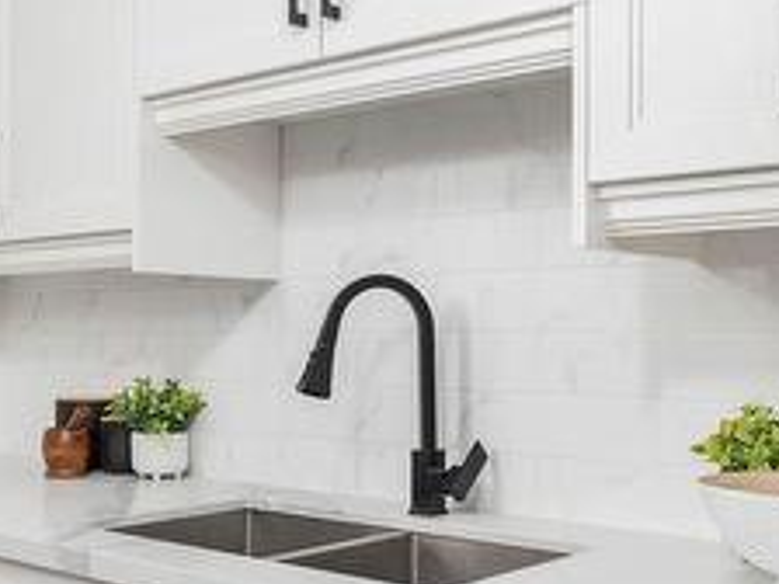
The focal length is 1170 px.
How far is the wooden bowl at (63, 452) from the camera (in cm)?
248.2
